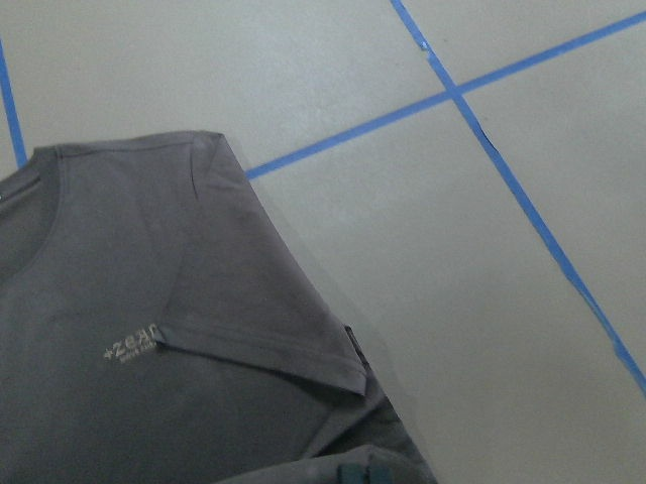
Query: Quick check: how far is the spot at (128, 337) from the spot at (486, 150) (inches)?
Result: 12.8 in
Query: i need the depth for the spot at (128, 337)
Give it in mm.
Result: 347 mm
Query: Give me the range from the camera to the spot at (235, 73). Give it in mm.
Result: 452 mm
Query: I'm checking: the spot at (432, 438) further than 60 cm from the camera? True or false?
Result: false
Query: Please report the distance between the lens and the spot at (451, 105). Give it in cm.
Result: 41.9 cm
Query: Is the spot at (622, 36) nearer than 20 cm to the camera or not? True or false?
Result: false
